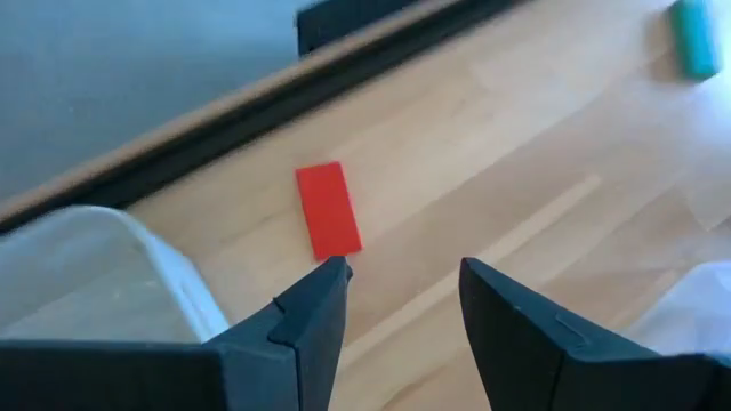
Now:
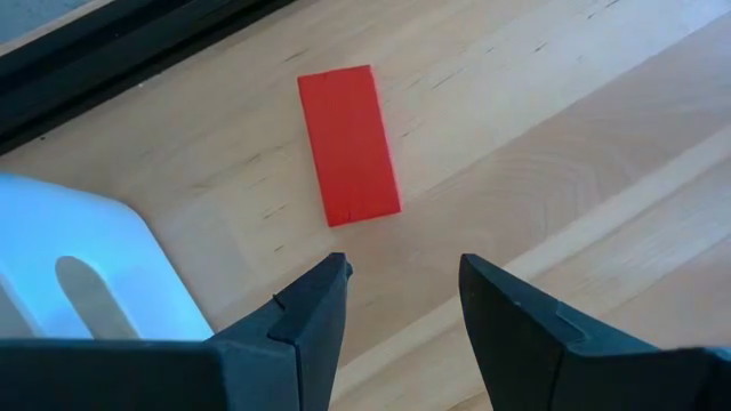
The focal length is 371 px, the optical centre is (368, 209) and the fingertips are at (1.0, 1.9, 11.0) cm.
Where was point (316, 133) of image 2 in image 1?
[307, 201]
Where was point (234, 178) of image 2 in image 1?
[253, 233]
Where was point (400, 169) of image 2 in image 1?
[360, 223]
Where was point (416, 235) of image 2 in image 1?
[373, 265]
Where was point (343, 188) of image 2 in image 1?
[324, 236]
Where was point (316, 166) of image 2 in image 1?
[307, 222]
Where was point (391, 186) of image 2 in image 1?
[355, 233]
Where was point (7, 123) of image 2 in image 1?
[120, 197]
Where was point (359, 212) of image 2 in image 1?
[335, 250]
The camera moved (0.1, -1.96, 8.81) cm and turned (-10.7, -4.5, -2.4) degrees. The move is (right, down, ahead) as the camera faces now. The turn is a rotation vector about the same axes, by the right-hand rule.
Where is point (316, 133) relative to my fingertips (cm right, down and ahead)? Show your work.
Same point in image 1: (307, 201)
Lens distortion: small
Without the rotation = (307, 201) rotated by (10.7, 4.5, 2.4) degrees = (338, 129)
Disparity in x = 338 - 316 = 22 px
Pixels from centre = 338 - 368 = -30 px
Depth = (focal length * move right - pixels from centre * move ahead) / disparity = (371 * 0.1 - (-30) * 8.81) / 22 = (37.1 - (-264.3)) / 22 = 301.4 / 22 = 13.7 cm
Right of the camera = (x - centre x) * depth / focal length = (316 - 368) * 13.7 / 371 = -1.9 cm
Down from the camera = (y - centre y) * depth / focal length = (133 - 209) * 13.7 / 371 = -2.8 cm
From the fingertips = (right, down, depth) - fingertips = (-1.9, -2.8, 13.7) - (1.0, 1.9, 11.0) = (-2.9, -4.7, 2.7) cm
Between the fingers? no
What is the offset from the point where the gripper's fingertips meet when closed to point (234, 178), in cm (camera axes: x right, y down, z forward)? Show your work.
Same point in image 1: (253, 233)
Lens distortion: small
Without the rotation = (253, 233) rotated by (10.7, 4.5, 2.4) degrees = (284, 159)
Disparity in x = 284 - 234 = 50 px
Pixels from centre = 284 - 368 = -84 px
Depth = (focal length * move right - pixels from centre * move ahead) / disparity = (371 * 0.1 - (-84) * 8.81) / 50 = (37.1 - (-740.04)) / 50 = 777.14 / 50 = 15.5 cm
Right of the camera = (x - centre x) * depth / focal length = (234 - 368) * 15.5 / 371 = -5.6 cm
Down from the camera = (y - centre y) * depth / focal length = (178 - 209) * 15.5 / 371 = -1.3 cm
From the fingertips = (right, down, depth) - fingertips = (-5.6, -1.3, 15.5) - (1.0, 1.9, 11.0) = (-6.6, -3.2, 4.5) cm
Between the fingers? no
